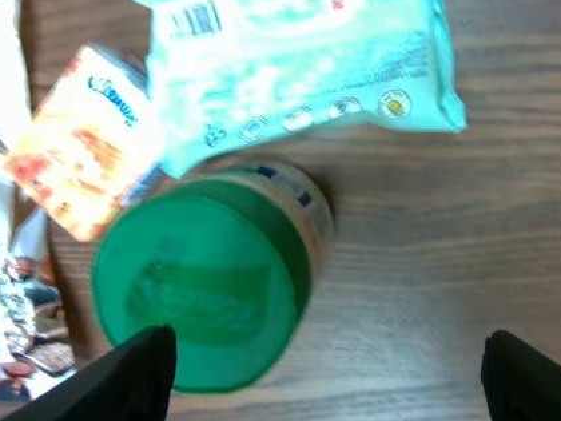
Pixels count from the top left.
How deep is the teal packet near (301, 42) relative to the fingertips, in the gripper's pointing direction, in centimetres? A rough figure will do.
10 cm
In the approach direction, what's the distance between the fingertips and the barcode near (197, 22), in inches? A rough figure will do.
4 in
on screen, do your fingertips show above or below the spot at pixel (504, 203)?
Below
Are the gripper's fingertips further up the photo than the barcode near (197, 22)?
No
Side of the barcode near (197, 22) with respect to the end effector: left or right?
Left
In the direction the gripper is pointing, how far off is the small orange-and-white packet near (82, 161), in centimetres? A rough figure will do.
11 cm
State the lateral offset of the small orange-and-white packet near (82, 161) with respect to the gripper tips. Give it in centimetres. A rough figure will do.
Left 11 cm
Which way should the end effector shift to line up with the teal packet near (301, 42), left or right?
Left
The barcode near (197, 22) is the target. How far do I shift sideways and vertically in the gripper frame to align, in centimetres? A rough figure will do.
Left 5 cm, then up 6 cm
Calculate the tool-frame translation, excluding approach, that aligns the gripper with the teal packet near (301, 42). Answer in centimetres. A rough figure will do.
Left 1 cm, then up 5 cm
